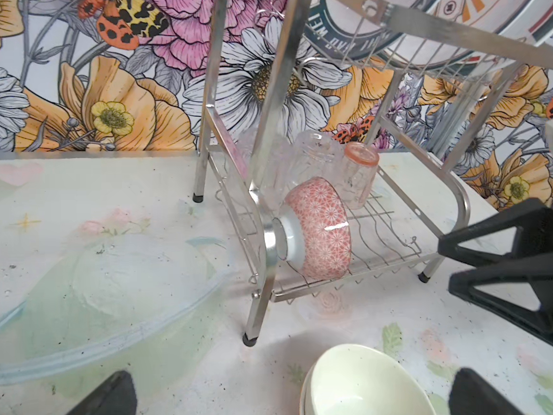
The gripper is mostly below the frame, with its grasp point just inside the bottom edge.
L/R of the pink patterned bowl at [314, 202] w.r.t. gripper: Right
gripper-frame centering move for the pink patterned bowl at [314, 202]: Right 2.4 cm and down 6.4 cm
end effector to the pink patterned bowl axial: 24.6 cm
